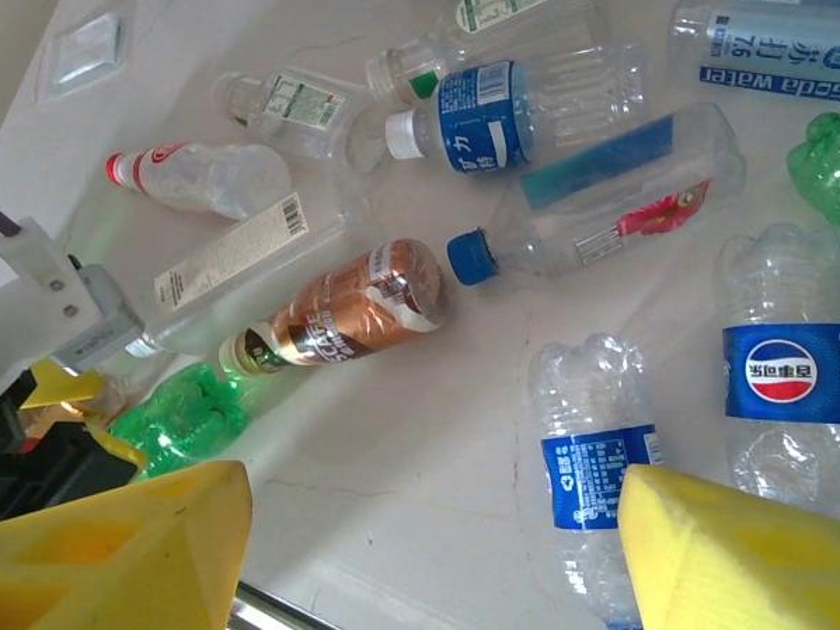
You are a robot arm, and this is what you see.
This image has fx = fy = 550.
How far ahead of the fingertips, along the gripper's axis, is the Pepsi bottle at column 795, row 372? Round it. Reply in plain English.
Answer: Depth-wise, along the approach, the Pepsi bottle at column 795, row 372 lies in front of the fingers by 5 inches.
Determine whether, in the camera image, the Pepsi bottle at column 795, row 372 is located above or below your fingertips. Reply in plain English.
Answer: The Pepsi bottle at column 795, row 372 appears above the fingertips in the camera image.
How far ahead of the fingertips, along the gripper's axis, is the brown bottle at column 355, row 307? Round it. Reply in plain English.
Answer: Depth-wise, along the approach, the brown bottle at column 355, row 307 lies in front of the fingers by 8 inches.
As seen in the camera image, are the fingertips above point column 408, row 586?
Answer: Yes.
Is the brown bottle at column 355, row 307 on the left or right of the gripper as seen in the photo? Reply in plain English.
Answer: To center on the brown bottle at column 355, row 307, the arm must translate left.
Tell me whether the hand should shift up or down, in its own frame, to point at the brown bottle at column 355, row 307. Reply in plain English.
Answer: In the tool frame, the vertical direction toward the brown bottle at column 355, row 307 is down.
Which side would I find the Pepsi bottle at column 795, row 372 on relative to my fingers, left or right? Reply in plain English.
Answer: Relative to the end effector, the Pepsi bottle at column 795, row 372 falls on the right.
